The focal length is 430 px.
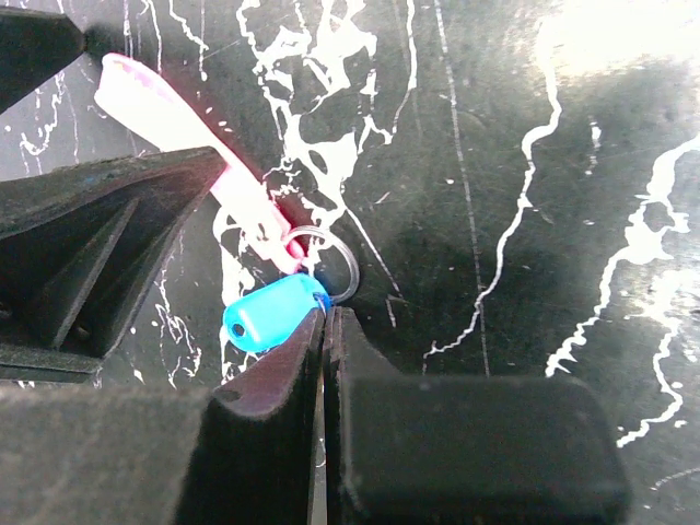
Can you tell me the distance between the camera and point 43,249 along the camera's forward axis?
0.112 meters

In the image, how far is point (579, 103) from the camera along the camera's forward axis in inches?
3.95

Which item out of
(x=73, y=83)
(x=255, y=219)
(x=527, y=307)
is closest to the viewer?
(x=527, y=307)

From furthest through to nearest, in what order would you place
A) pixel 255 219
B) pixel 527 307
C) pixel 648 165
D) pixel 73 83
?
pixel 73 83
pixel 255 219
pixel 527 307
pixel 648 165

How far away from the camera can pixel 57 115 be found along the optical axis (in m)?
0.205

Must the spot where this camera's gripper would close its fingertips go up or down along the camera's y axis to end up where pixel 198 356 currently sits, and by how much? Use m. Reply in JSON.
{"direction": "down", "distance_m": 0.025}

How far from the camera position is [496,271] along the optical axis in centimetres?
12.2

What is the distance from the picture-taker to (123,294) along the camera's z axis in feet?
0.465

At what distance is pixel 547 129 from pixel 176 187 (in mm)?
110

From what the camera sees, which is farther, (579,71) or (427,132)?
(427,132)

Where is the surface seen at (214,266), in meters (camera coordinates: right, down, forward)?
(-0.057, 0.000, 0.179)

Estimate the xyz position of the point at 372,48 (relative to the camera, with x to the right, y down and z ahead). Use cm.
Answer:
(0.6, -6.2, 12.1)

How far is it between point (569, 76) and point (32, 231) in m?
0.136

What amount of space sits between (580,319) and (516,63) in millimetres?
68

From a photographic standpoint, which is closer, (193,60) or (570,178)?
(570,178)

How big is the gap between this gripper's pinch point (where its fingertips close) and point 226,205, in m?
0.056

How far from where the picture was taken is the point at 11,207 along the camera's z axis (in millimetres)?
95

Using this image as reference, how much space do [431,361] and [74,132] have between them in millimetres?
193

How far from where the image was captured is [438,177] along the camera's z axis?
0.122 metres

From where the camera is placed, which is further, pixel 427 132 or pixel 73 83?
pixel 73 83

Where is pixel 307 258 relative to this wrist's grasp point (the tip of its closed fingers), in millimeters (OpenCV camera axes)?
(-7, -20, 4)

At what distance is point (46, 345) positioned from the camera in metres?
0.116

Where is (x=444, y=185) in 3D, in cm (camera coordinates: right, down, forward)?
(2.7, -2.3, 12.2)

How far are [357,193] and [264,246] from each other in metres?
0.043

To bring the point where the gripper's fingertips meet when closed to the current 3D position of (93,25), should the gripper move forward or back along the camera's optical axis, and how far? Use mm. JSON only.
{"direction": "forward", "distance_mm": 26}

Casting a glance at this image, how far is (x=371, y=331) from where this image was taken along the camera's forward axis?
14.9cm

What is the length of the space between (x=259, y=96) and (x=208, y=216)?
0.176 ft
